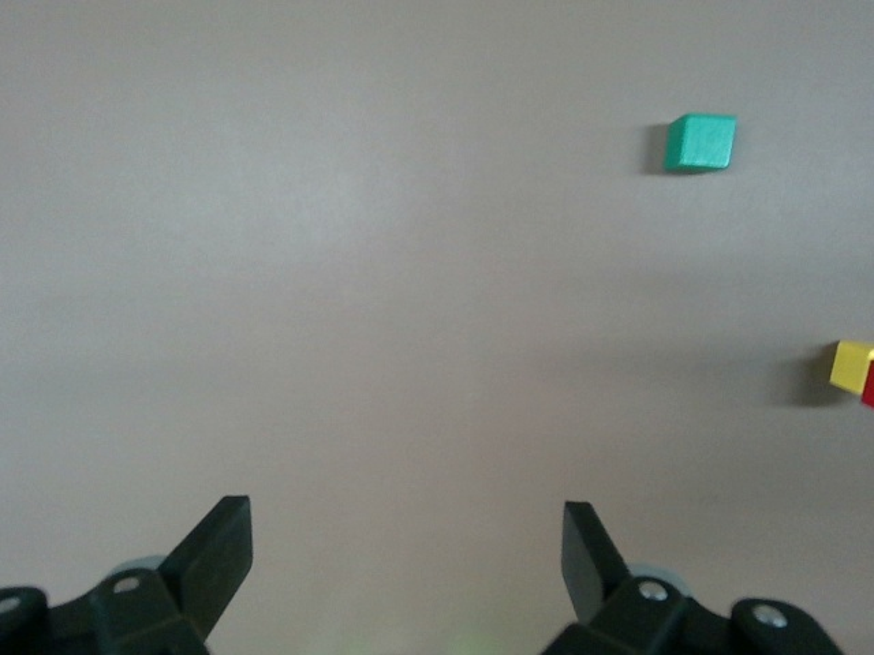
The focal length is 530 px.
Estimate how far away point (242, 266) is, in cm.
62.8
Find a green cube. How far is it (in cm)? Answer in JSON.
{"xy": [699, 137], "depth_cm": 51.9}
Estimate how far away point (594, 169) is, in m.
0.576
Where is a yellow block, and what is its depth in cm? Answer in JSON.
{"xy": [854, 358], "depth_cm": 57.2}
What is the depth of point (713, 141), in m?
0.519
